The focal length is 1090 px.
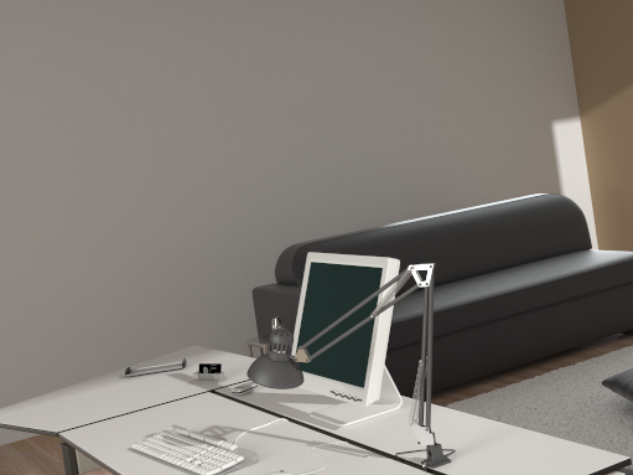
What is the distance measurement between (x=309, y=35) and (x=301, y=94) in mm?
399

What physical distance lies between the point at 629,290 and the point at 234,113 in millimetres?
2650

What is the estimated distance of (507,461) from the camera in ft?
8.00

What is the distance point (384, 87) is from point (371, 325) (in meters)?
4.70

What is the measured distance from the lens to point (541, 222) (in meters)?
6.78

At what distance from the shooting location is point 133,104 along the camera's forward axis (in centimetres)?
658

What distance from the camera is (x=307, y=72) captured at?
7106mm

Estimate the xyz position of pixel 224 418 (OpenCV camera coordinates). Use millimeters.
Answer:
(-259, 517, 3234)

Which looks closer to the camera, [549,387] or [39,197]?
[549,387]

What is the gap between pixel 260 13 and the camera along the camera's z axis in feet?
22.8

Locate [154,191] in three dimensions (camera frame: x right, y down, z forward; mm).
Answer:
(-968, -281, 6654)

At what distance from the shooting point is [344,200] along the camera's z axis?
7251 mm

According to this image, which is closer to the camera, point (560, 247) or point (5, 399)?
point (5, 399)

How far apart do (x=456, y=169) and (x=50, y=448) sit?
10.8 feet

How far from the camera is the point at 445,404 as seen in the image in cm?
559

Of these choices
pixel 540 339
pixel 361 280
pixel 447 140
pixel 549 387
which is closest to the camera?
pixel 361 280

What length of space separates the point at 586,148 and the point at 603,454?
6.08m

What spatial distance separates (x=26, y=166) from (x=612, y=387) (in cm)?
345

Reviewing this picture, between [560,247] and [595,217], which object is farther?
[595,217]

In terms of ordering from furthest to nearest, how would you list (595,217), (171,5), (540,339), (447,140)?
(595,217), (447,140), (171,5), (540,339)

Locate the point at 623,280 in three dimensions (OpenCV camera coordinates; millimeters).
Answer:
(1776, 253, 6227)

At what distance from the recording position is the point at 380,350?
282 centimetres

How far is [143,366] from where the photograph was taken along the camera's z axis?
13.8 feet
